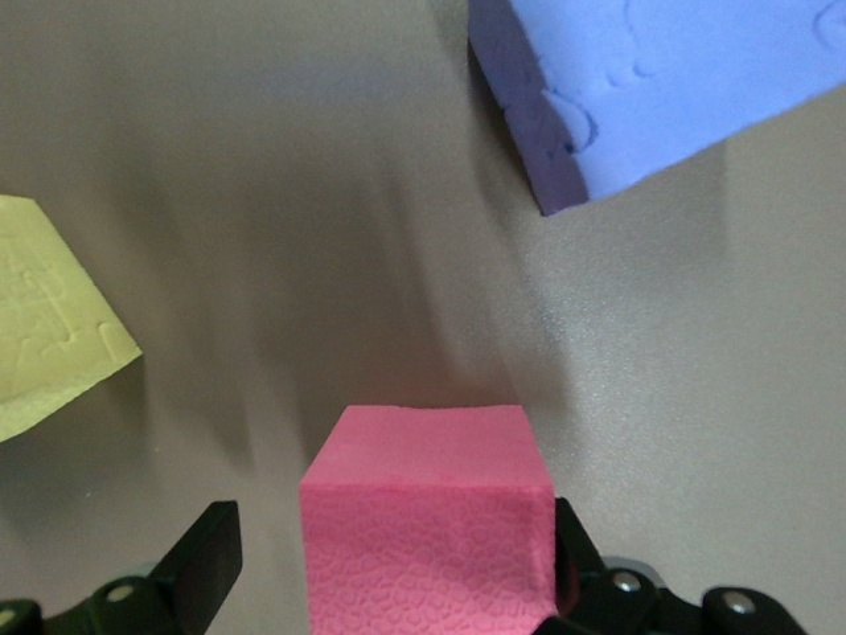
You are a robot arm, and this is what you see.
gripper has to go left to reach the red block at (430, 517)?
=> No
